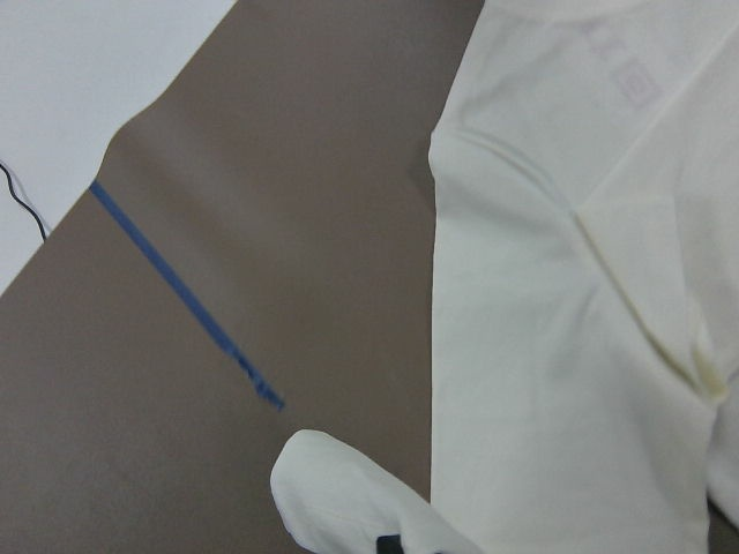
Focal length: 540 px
1. In the actual world, point (718, 388) is how far from point (387, 76)? In inches, please.
11.4
2. Which of these two is further from the camera: point (718, 388), point (300, 75)?
point (300, 75)
3. How far are point (88, 114) and point (121, 37) from each other? In inches, please.
3.9
4. What's the camera's distance to point (121, 37)? In inches, please.
24.5
5. Tell me how much more distant point (88, 114) is than point (361, 403). In inches, please.
10.4
